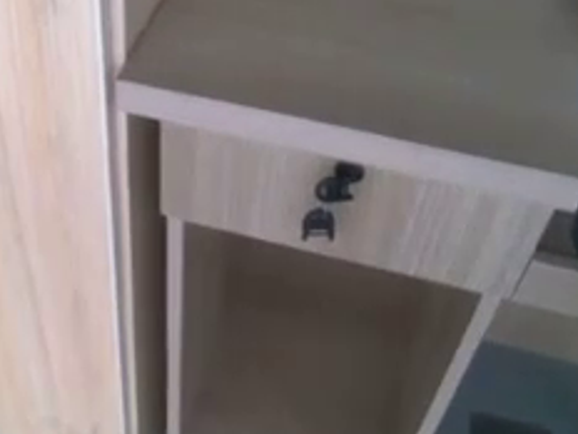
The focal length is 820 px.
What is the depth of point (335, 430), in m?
0.979
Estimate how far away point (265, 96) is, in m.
0.542
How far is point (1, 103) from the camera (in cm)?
59.6
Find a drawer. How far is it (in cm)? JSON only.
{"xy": [452, 235], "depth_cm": 57.6}
